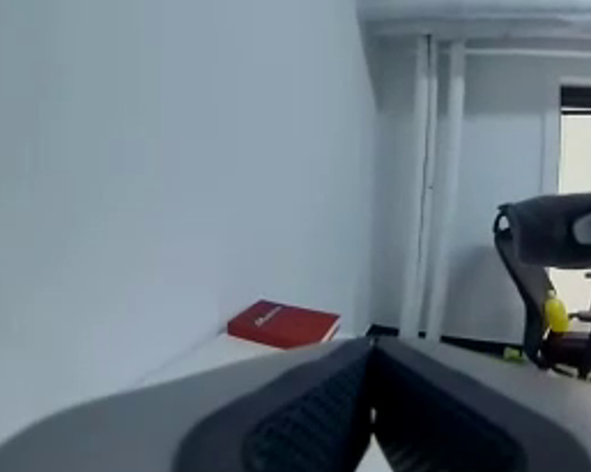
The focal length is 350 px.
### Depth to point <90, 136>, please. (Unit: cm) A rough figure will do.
55 centimetres

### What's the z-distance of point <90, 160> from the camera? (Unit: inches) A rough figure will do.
22 inches

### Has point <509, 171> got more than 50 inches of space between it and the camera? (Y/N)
Y

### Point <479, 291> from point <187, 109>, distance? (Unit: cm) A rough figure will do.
194 centimetres

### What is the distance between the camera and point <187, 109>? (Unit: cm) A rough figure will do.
72 centimetres

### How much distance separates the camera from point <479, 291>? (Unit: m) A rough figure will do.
1.95 metres

